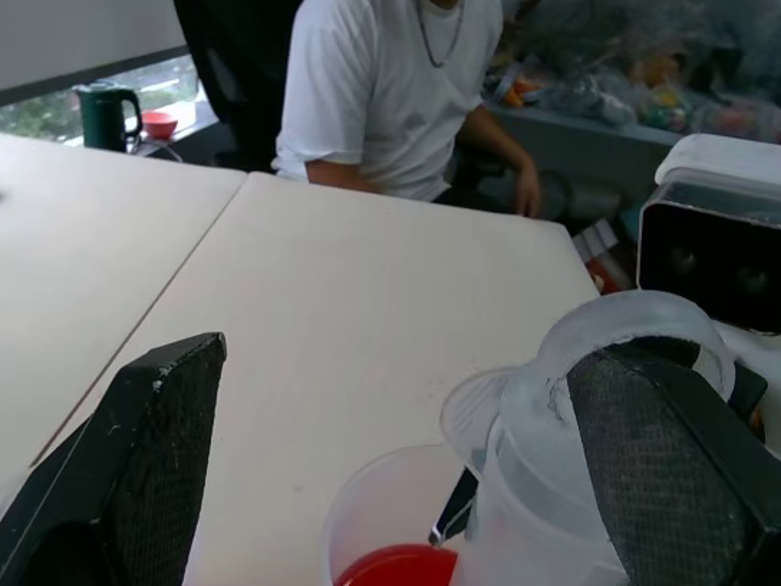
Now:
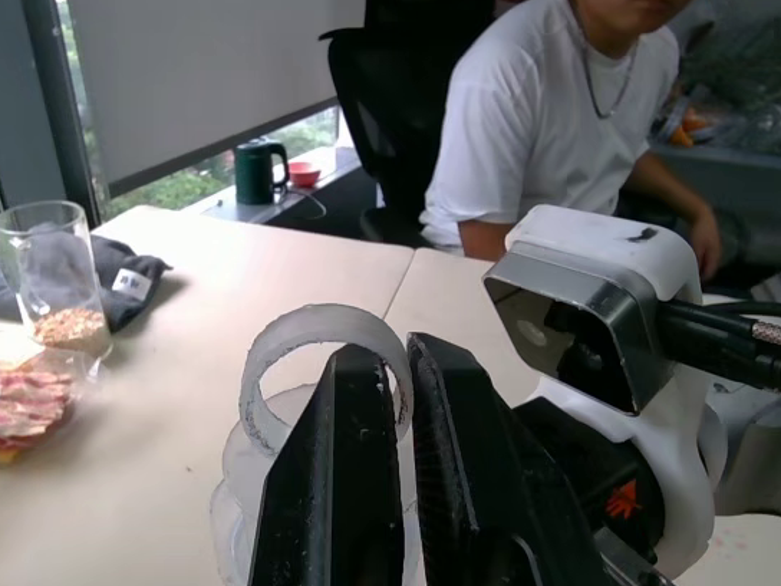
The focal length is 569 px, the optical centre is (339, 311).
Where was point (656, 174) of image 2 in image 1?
[489, 128]
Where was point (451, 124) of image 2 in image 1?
[294, 63]
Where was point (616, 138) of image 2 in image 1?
[450, 86]
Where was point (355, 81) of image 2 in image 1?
[202, 22]
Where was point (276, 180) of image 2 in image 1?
[128, 129]
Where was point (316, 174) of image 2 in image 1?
[172, 125]
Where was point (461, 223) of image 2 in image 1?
[308, 163]
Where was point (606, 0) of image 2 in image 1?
out of view
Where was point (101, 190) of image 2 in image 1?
out of view
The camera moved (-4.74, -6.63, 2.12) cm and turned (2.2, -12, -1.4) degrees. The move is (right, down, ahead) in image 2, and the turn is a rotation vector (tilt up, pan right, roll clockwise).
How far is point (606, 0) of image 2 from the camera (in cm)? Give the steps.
Match in image 1: out of view, so can't triangulate
Depth by eye ≈ 79.2 cm
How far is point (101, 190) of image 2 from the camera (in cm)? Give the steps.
Match in image 1: out of view, so can't triangulate
Depth by eye ≈ 93.6 cm
